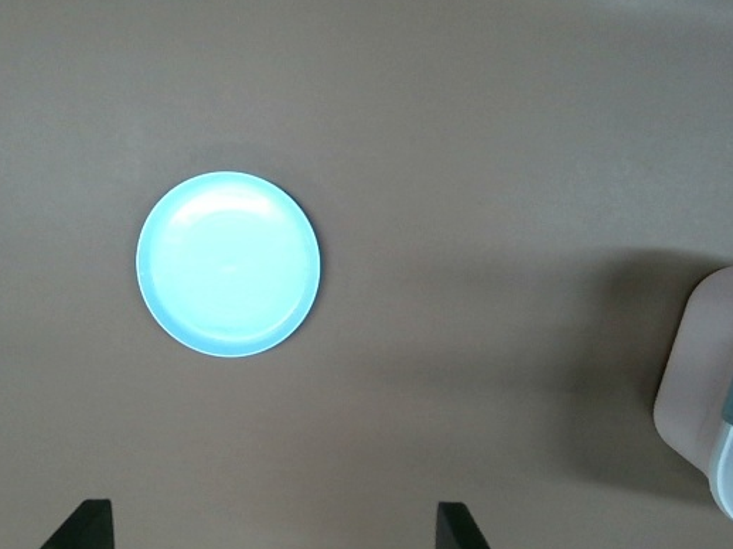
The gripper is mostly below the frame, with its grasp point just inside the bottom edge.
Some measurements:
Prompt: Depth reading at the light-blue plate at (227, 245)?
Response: 56.0 cm.

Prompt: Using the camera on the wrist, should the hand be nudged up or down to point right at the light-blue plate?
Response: Up.

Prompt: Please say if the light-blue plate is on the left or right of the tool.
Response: Left.

